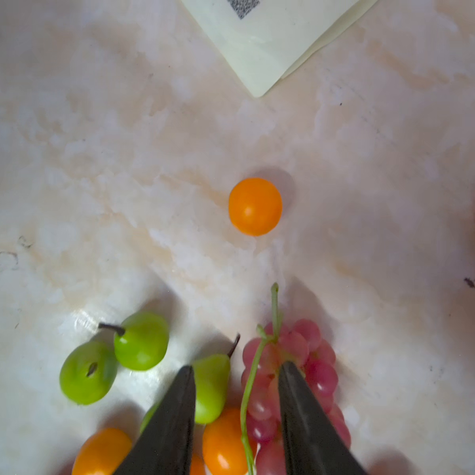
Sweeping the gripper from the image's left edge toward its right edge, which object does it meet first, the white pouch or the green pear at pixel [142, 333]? the green pear
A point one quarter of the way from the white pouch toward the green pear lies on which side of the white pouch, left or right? left
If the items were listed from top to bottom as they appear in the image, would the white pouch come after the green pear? no
